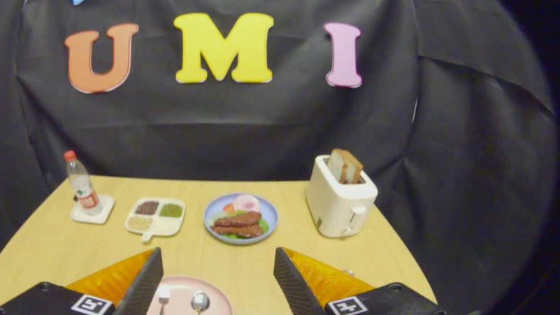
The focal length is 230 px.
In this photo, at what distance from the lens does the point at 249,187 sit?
74.1cm

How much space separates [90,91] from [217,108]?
0.500 m

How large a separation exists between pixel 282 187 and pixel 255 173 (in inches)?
6.71

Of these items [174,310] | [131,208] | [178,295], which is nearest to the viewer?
[174,310]

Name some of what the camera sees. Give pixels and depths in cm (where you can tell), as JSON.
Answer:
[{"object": "white toaster", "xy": [338, 199], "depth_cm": 50.7}, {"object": "wooden table", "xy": [255, 263], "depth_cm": 45.5}, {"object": "white divided dish", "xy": [156, 216], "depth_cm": 51.0}, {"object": "water bottle", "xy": [81, 181]}, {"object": "fork", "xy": [161, 313], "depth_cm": 26.8}]

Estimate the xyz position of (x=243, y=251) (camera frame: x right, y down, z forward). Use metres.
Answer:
(-0.075, 0.255, 0.484)

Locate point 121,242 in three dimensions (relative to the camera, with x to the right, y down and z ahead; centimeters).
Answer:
(-37.1, 24.5, 41.1)

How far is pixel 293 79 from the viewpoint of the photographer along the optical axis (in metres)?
0.785

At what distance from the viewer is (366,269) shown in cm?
46.4

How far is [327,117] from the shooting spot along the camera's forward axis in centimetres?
88.2

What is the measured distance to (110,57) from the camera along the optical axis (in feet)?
1.816

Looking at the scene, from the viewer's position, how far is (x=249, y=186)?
0.751m

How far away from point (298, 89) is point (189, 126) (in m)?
0.432

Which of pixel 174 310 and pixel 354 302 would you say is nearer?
pixel 354 302

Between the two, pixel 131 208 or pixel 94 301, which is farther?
pixel 131 208

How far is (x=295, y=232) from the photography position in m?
0.573

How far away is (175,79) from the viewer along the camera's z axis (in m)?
0.667

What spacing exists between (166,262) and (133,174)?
0.520m
